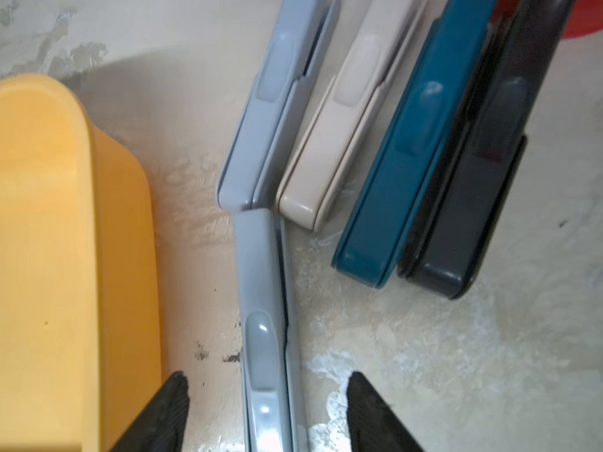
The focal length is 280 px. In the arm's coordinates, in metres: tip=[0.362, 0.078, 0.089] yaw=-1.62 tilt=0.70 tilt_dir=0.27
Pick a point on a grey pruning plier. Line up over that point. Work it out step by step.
Grey pruning plier: pixel (268, 333)
Where the gripper would land: (292, 364)
Gap right in the image ≈ -0.010 m
Gap up in the image ≈ 0.014 m
Image right, in the arm's axes = (cos(yaw), sin(yaw)) = (cos(-1.62), sin(-1.62)) = (-0.049, -0.999)
Image up, in the arm's axes = (-sin(yaw), cos(yaw)) = (0.999, -0.049)
Move = gap right · image right + gap up · image up = -0.010 · (-0.049, -0.999) + 0.014 · (0.999, -0.049) = (0.014, 0.009) m
New position = tip + move = (0.362, 0.078) + (0.014, 0.009) = (0.376, 0.087) m
Distance to move = √(0.014² + 0.009²) = 0.017 m
Lined up to begin with (within 0.02 m)? 0.017 < 0.02, so yes
